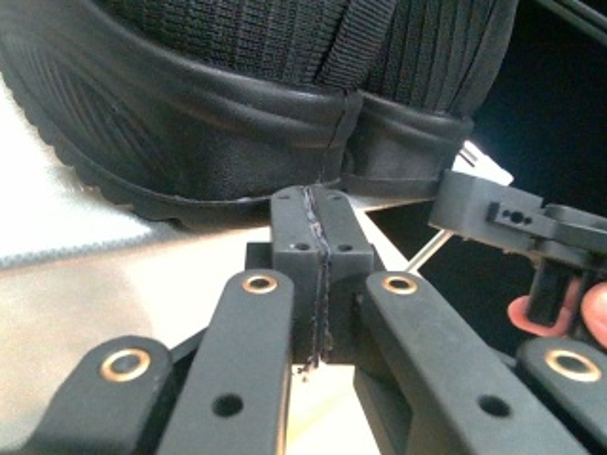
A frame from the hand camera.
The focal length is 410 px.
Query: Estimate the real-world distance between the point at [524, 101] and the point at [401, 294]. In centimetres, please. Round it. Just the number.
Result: 134
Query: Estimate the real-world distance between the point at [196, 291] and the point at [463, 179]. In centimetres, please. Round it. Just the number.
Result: 25
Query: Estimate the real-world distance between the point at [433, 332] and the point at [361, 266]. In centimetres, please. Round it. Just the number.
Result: 3
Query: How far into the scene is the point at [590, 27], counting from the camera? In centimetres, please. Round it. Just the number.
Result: 109
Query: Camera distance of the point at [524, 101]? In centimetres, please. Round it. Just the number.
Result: 121
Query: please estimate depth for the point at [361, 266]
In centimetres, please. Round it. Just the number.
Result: 9
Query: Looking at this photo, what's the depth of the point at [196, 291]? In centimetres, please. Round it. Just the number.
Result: 34
